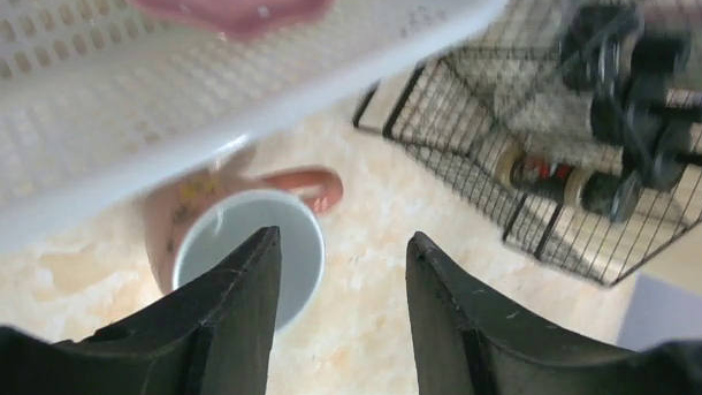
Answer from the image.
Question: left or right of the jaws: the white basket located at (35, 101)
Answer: Left

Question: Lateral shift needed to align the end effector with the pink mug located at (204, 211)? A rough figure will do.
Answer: 0.06 m to the left

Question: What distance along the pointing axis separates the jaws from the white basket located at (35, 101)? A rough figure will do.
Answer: About 0.11 m

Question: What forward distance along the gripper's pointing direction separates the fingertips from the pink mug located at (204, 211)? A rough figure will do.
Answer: About 0.05 m

